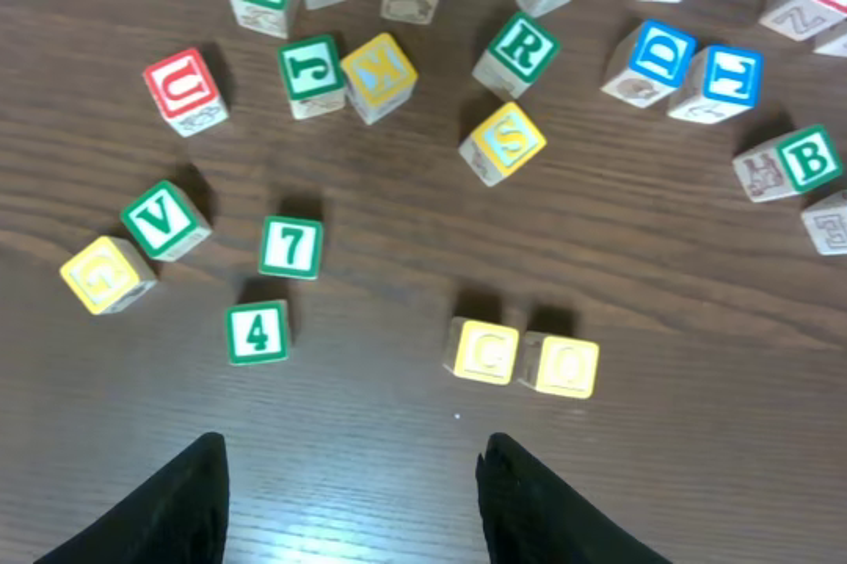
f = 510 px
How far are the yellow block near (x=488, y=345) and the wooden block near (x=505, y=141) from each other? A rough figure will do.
approx. 4 inches
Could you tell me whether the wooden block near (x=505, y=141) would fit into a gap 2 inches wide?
yes
